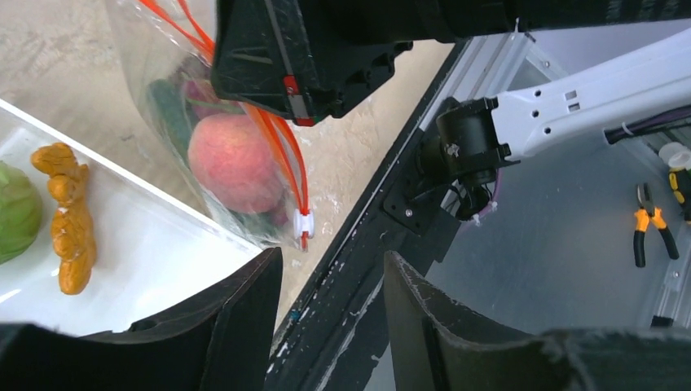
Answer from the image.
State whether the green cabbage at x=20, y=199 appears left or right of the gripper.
left
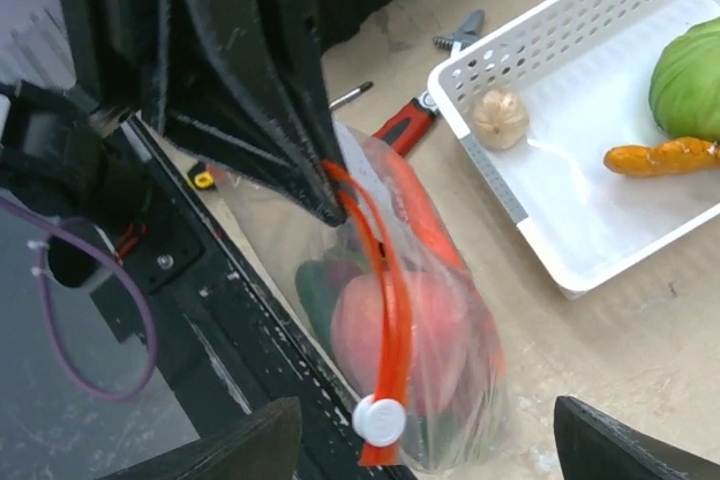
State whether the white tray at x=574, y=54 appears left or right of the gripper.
right
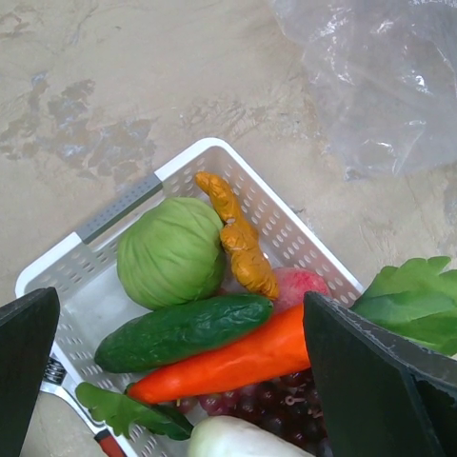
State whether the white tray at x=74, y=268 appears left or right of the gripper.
left
